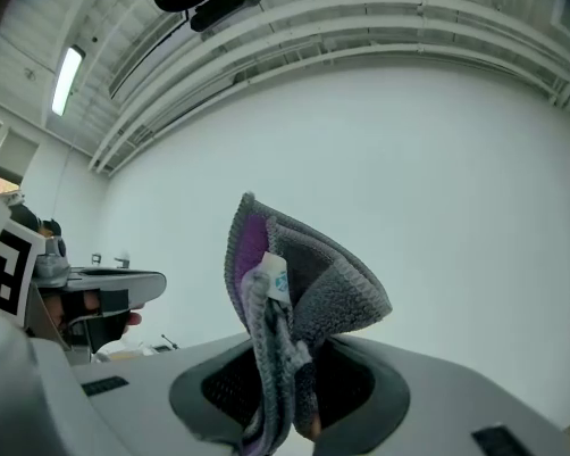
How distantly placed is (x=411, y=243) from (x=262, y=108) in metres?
1.188

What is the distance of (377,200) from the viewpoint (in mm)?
606

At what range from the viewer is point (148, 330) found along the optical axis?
82.1 cm

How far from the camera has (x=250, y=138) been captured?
3.279ft

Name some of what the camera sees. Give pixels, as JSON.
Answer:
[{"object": "cloth", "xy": [298, 291]}]

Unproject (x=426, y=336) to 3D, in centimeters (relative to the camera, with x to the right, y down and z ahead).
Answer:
(45.4, 33.5, 38.1)

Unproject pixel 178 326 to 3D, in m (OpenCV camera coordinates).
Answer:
(-0.570, 0.505, 0.738)

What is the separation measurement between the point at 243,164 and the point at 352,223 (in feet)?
2.204

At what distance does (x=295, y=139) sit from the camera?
0.863m

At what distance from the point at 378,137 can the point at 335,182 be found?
1.058 feet

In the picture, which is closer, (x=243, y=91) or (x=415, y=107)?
(x=415, y=107)

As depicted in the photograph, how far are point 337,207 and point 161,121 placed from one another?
2.008 metres

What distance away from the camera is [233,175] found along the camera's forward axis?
935mm

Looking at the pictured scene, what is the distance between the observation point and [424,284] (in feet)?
1.464

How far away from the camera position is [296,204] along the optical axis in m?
0.727

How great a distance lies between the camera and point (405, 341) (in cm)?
40.1

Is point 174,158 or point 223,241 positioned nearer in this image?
point 223,241

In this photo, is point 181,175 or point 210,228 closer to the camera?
point 210,228
